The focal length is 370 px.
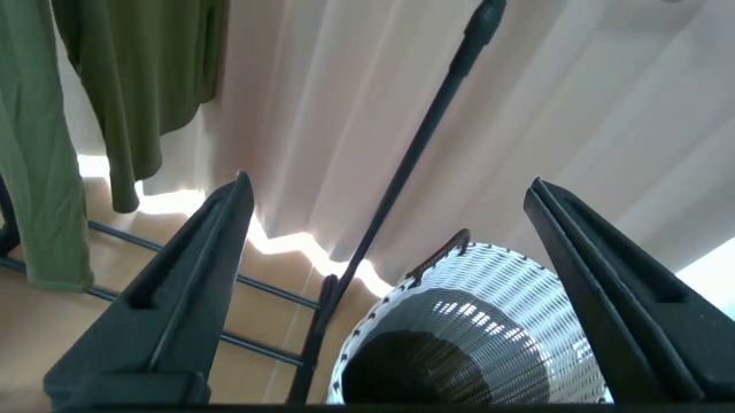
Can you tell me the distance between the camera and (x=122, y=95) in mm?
472

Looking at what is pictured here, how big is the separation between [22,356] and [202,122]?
570 millimetres

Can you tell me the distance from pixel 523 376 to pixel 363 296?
44.7cm

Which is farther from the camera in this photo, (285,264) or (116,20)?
(285,264)

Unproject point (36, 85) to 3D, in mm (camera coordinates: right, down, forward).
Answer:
(-337, -126, 378)

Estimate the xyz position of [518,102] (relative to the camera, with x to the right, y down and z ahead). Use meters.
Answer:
(0.295, -0.206, 0.724)

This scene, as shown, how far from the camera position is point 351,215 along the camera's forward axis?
0.970m

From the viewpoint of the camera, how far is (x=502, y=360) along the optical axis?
2.715 ft

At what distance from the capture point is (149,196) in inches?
39.95

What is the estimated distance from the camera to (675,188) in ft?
2.638

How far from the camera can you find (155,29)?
0.526m

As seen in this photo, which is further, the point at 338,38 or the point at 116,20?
the point at 338,38

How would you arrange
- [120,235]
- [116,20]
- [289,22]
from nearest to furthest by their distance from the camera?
1. [116,20]
2. [289,22]
3. [120,235]

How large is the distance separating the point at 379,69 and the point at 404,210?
36.6 cm

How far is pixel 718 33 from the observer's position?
608 millimetres

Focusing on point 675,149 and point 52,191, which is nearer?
point 52,191

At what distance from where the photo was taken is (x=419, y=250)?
1.028 metres

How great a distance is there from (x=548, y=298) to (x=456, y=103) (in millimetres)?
430

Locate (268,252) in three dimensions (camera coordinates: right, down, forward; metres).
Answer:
(-0.268, 0.122, 1.033)

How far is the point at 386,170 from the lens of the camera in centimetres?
86.2

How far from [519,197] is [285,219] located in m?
0.596

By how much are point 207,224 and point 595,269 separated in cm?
11.5

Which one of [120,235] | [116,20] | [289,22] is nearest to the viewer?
[116,20]
